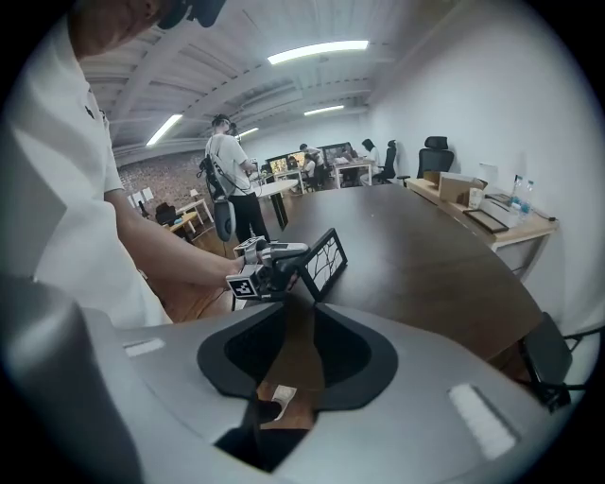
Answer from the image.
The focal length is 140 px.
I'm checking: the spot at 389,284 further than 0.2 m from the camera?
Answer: Yes.
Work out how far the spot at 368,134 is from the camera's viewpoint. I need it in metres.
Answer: Approx. 3.9 m.
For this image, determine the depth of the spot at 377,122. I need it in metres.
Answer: Approx. 2.9 m.
